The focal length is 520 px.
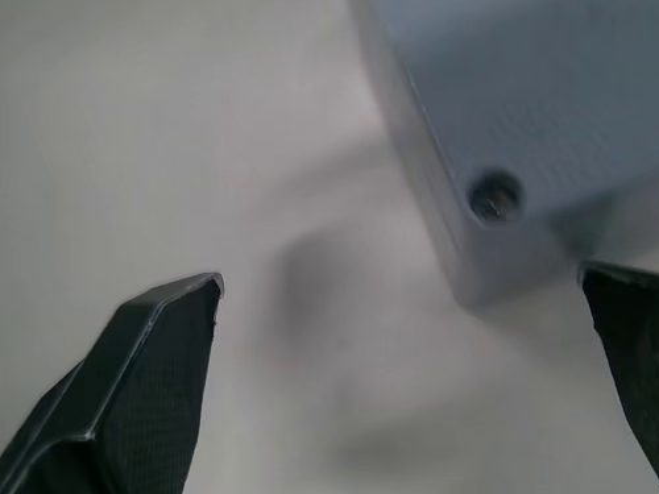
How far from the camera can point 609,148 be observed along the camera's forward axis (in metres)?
0.07

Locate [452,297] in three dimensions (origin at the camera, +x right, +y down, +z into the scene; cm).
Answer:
(2.9, 1.1, 11.9)

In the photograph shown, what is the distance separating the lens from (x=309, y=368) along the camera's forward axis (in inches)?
4.74

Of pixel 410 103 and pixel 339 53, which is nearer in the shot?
pixel 410 103

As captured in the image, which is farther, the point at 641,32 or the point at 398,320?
the point at 398,320

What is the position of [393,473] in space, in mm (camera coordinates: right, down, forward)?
(14, 48, 109)

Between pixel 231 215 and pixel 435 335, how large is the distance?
6.1 cm

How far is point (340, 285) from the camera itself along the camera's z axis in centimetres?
12.6

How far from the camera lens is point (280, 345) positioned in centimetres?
12.3

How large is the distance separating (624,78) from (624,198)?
17 mm

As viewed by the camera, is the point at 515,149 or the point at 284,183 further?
the point at 284,183

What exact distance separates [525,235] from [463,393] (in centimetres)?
4.7

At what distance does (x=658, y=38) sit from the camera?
0.07m

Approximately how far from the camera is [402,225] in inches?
5.04

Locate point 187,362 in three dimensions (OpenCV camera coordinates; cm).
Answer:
(-2.2, 1.8, 8.4)

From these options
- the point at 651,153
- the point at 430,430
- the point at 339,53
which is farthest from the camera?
the point at 339,53

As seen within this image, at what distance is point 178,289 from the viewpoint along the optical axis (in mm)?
87

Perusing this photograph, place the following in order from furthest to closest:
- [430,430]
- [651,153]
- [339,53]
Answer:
[339,53], [430,430], [651,153]

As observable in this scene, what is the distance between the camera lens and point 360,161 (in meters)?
0.14

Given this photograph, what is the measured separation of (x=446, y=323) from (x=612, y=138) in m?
0.06

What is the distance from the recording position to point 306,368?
120 millimetres

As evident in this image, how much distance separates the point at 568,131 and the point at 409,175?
61mm
